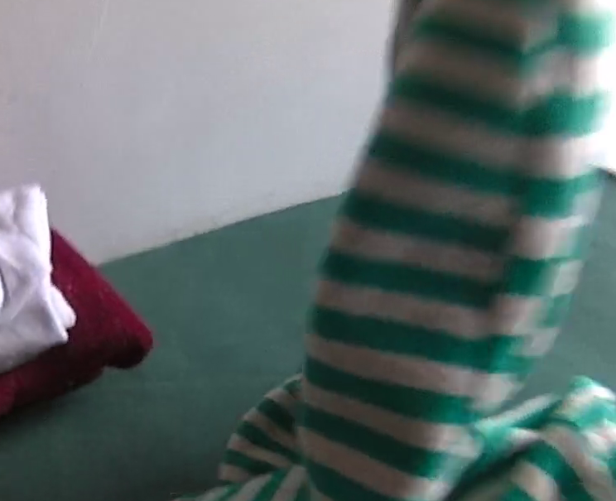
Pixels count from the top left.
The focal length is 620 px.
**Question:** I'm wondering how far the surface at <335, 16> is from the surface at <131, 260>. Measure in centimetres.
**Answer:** 26.6 cm

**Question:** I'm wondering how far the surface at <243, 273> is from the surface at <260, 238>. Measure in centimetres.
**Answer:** 5.8 cm

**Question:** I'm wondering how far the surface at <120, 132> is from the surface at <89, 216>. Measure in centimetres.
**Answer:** 7.0 cm

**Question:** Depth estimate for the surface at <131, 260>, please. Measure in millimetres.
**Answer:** 476 mm

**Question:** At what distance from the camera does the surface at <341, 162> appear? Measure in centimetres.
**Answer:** 55.8 cm

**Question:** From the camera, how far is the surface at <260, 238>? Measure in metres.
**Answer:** 0.488 m

